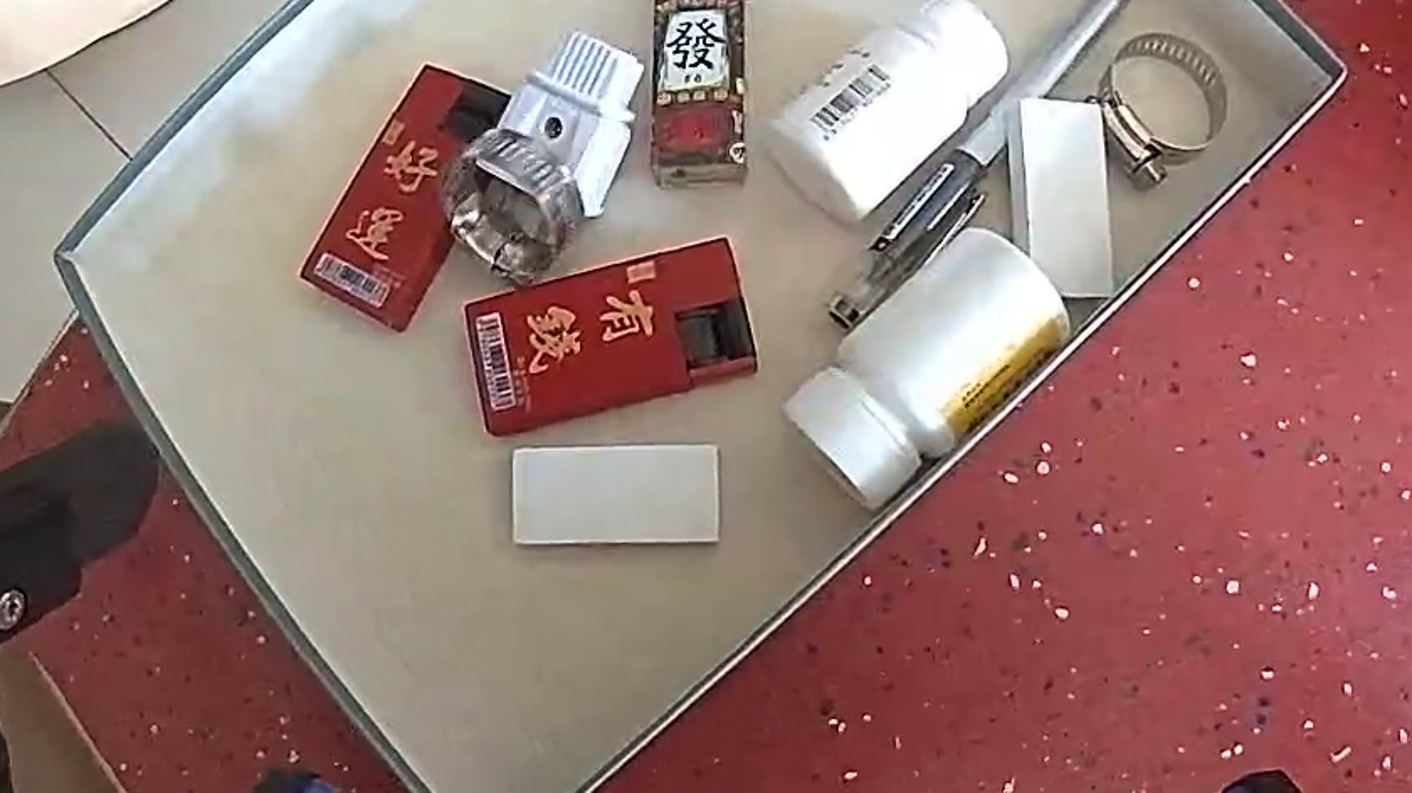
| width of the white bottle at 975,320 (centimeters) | 3.4 |
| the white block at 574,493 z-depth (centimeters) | 25.3 |
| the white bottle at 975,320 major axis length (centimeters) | 6.4 |
